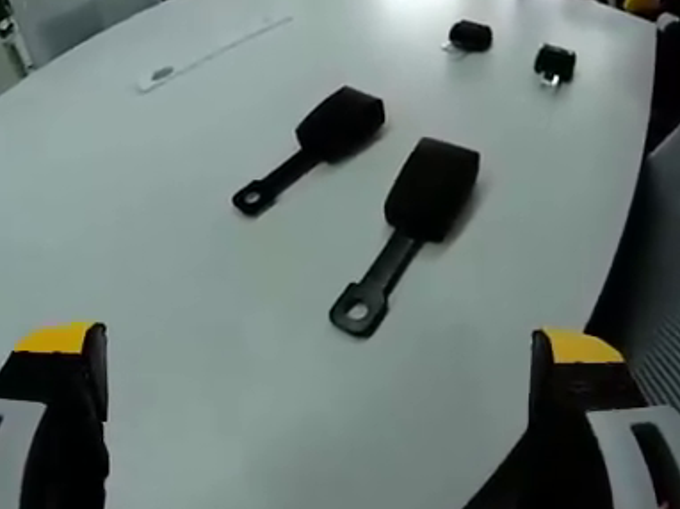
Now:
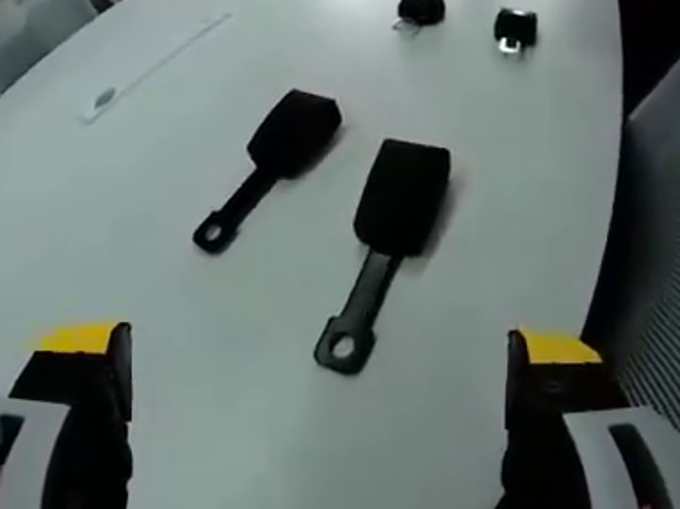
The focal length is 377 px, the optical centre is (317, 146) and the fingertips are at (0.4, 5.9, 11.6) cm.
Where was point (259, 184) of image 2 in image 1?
[301, 163]
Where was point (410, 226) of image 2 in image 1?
[435, 216]
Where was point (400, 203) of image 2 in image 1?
[428, 195]
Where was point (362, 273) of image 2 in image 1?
[384, 250]
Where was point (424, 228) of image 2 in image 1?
[448, 219]
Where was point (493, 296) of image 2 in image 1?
[505, 287]
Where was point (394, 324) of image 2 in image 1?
[409, 298]
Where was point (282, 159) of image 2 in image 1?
[325, 144]
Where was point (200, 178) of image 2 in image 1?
[245, 153]
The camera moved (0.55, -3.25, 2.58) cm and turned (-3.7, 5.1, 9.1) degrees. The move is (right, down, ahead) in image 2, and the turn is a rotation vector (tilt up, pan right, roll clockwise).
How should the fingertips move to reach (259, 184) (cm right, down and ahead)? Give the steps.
Match in image 1: (301, 163)
Lens distortion: small
Corrected for the turn = (301, 163) rotated by (3.7, -5.1, -9.1) degrees = (268, 144)
Shift in y = 144 - 184 = -40 px
Pixels from centre = 144 - 146 = -2 px
Depth = (focal length * move down - pixels from centre * move ahead) / shift = (377 * (-3.25) - (-2) * 2.58) / (-40) = (-1225.25 - (-5.16)) / (-40) = -1220.09 / (-40) = 30.5 cm
Right of the camera = (x - centre x) * depth / focal length = (259 - 317) * 30.5 / 377 = -4.7 cm
Down from the camera = (y - centre y) * depth / focal length = (184 - 146) * 30.5 / 377 = 3.1 cm
Offset = (right, down, depth) - fingertips = (-4.7, 3.1, 30.5) - (0.4, 5.9, 11.6) = (-5.1, -2.8, 18.9) cm
Would the fingertips close on that exact spot? no
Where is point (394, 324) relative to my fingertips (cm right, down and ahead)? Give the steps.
Match in image 1: (409, 298)
Lens distortion: too large to triangulate
Estimated depth ≈ 20.5 cm
Right of the camera ≈ 4.6 cm
Down from the camera ≈ 10.7 cm
Offset = (right, down, depth) - fingertips = (4.6, 10.7, 20.5) - (0.4, 5.9, 11.6) = (4.2, 4.8, 8.9) cm
Would the fingertips close on that exact spot? no
